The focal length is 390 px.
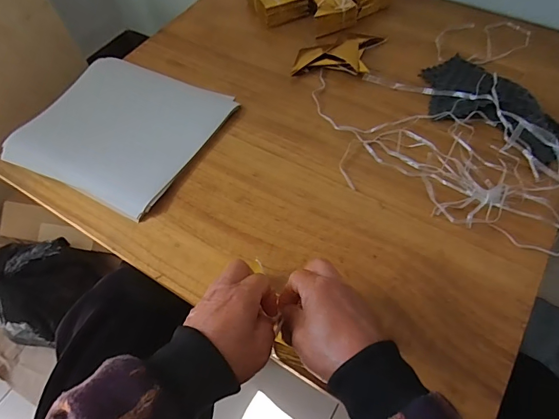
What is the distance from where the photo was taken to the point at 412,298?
40.2 cm

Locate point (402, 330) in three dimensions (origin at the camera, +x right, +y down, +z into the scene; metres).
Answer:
(0.122, 0.121, 0.386)

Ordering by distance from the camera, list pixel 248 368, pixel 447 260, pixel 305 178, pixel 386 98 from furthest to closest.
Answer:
1. pixel 386 98
2. pixel 305 178
3. pixel 447 260
4. pixel 248 368

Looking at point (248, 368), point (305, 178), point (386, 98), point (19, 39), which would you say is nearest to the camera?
point (248, 368)

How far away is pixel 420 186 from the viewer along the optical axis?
1.535 feet

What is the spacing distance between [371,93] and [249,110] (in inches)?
7.04

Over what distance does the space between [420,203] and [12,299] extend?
0.775m

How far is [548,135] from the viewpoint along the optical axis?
460 mm

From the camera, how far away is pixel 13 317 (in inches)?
30.72

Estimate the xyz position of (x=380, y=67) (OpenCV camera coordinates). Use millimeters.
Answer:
(153, -215, 588)

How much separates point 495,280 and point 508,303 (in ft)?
0.085

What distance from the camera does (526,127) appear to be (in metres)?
0.471

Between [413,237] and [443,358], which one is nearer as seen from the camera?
[443,358]

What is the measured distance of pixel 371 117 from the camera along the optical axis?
0.537 meters

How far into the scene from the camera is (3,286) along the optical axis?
77.3cm

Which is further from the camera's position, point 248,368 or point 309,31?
point 309,31

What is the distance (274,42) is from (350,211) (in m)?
0.350

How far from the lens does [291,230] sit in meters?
0.456

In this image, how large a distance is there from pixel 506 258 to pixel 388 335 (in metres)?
0.158

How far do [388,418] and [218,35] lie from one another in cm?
61.7

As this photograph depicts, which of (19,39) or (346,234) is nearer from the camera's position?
(346,234)

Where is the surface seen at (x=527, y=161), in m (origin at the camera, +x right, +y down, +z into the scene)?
(0.305, -0.059, 0.471)

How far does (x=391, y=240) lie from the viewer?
44.0 centimetres
